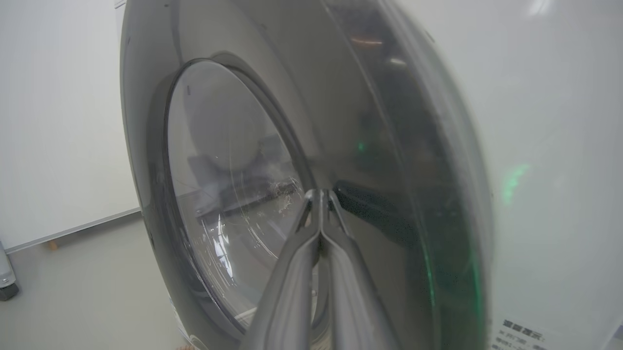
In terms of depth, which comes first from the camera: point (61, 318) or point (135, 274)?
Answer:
point (61, 318)
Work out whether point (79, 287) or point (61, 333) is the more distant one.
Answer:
point (79, 287)
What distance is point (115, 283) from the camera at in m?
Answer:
0.738
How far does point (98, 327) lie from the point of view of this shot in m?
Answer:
0.591
